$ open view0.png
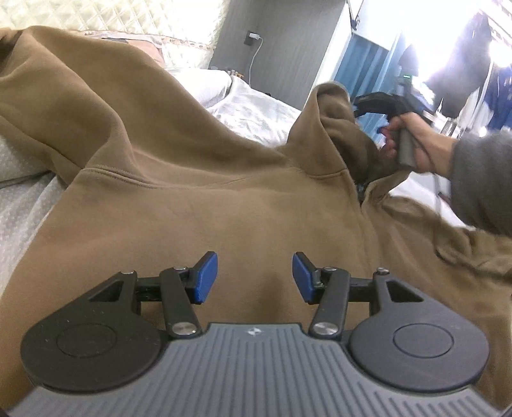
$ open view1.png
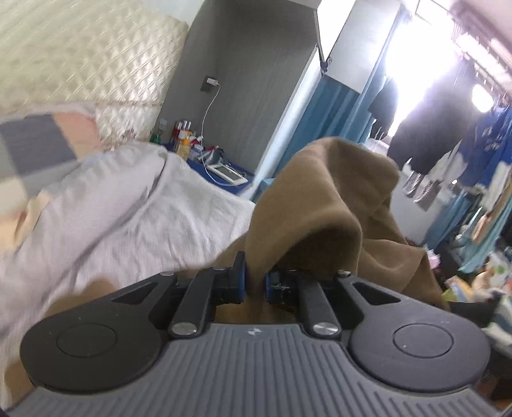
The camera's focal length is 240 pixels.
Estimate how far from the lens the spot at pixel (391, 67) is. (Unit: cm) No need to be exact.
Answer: 147 cm
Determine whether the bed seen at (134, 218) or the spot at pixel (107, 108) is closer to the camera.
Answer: the bed seen at (134, 218)
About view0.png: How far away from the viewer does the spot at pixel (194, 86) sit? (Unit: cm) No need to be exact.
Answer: 43 cm
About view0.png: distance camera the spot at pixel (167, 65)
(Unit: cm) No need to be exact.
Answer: 74 cm
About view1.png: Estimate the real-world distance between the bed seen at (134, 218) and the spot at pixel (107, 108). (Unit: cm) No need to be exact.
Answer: 44 cm
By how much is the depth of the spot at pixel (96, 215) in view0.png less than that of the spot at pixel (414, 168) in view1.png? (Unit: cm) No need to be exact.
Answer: 104 cm
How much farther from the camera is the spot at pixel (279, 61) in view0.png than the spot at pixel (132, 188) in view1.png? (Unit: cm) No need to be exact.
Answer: 81 cm
